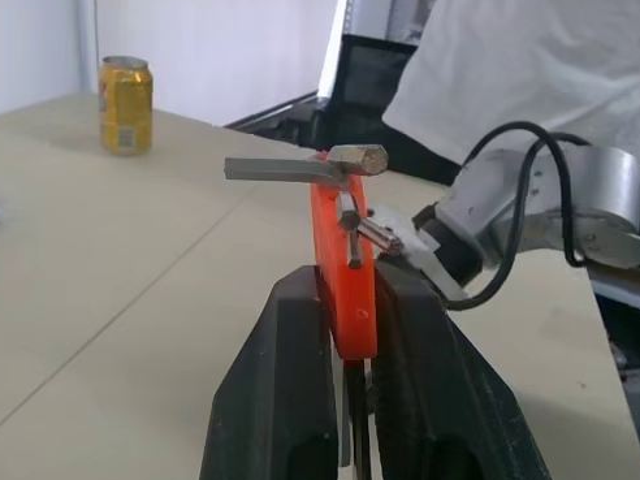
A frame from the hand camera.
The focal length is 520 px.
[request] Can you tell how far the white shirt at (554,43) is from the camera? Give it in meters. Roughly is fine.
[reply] 0.70 m.
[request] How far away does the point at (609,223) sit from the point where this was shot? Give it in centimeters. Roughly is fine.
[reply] 29 cm.
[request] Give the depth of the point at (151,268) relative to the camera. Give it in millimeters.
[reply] 442 mm.
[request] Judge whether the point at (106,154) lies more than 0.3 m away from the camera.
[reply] Yep.
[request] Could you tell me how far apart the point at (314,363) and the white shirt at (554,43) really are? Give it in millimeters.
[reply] 765 mm.
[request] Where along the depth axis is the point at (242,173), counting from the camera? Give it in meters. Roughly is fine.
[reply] 0.09 m.
